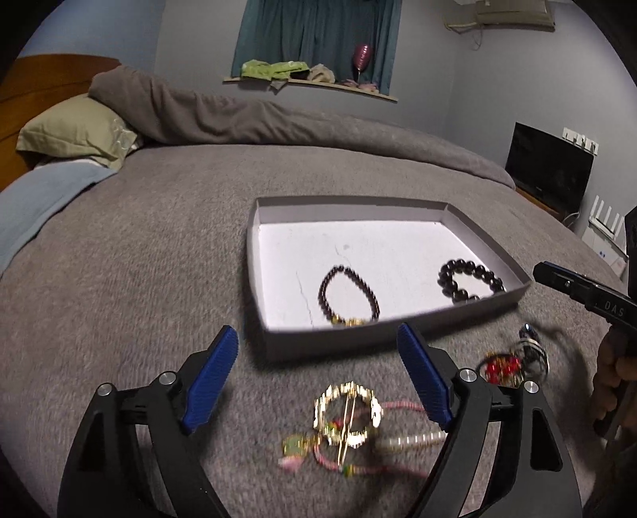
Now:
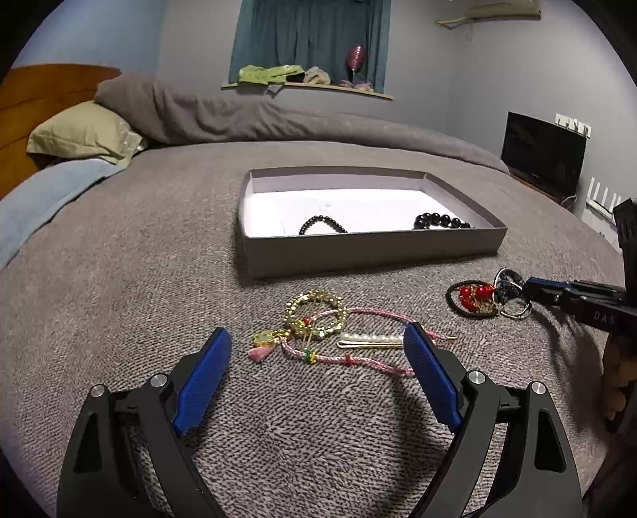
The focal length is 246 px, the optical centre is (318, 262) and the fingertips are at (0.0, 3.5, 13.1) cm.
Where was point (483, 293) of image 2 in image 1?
[510, 372]
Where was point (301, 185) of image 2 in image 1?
[313, 217]
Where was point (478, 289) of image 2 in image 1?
[506, 368]
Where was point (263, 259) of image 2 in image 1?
[284, 348]
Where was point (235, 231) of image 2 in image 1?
[242, 284]
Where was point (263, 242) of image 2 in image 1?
[286, 336]
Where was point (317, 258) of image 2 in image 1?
[342, 344]
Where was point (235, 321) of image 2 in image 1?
[256, 420]
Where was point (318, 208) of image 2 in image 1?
[336, 252]
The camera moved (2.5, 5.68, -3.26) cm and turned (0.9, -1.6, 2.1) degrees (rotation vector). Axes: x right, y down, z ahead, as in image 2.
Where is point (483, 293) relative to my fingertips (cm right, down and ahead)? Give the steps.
Same point in image 1: (510, 372)
Lens distortion: too large to triangulate
Depth ≈ 16.3 cm
Right of the camera ≈ 13.2 cm
Down from the camera ≈ 2.4 cm
Offset = (right, down, depth) - fingertips = (13.2, 2.4, 16.3) - (0.0, 3.5, 13.1) = (13.2, -1.1, 3.2) cm
Between the fingers? no
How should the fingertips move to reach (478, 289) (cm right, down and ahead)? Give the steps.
Same point in image 1: (506, 368)
Lens distortion: too large to triangulate
Depth ≈ 16.4 cm
Right of the camera ≈ 12.7 cm
Down from the camera ≈ 2.1 cm
Offset = (right, down, depth) - fingertips = (12.7, 2.1, 16.4) - (0.0, 3.5, 13.1) = (12.7, -1.4, 3.3) cm
Between the fingers? no
